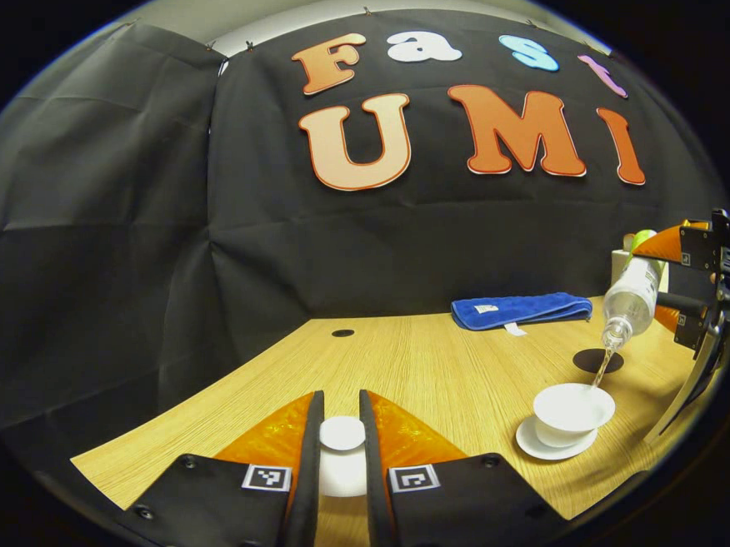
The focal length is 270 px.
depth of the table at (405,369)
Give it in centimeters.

41.7 cm

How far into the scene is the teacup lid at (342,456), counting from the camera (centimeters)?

8.6 cm

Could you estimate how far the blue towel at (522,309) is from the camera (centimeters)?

56.8 cm

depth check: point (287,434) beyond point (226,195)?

no

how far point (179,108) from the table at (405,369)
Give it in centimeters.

96.8 cm

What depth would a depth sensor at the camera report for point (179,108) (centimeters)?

49.6 cm

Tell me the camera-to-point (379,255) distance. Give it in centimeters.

69.5 cm

